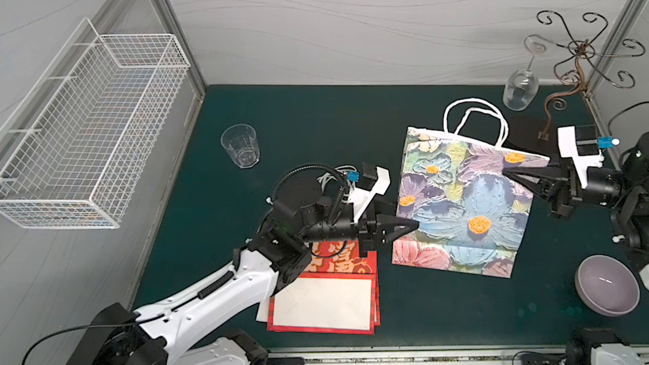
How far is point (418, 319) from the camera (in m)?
0.815
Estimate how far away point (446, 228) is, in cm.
67.7
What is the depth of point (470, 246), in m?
0.695
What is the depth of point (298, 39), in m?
1.148
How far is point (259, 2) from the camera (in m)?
1.040
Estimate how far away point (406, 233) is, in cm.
67.7
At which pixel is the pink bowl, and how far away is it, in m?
(605, 285), 0.846 m
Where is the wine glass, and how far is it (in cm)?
(521, 87), 95.4 cm
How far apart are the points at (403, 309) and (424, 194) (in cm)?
32.3
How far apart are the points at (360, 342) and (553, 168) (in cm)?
50.6
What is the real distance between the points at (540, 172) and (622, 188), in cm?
11.0
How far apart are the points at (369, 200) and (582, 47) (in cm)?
57.5
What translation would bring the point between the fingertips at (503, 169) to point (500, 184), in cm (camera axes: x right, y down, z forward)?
-0.1, 2.5, 1.6
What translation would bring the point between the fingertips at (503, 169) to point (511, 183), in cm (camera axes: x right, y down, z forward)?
1.6, 2.3, 1.3
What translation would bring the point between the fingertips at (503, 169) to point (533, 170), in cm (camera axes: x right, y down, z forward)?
3.5, -0.1, -2.8
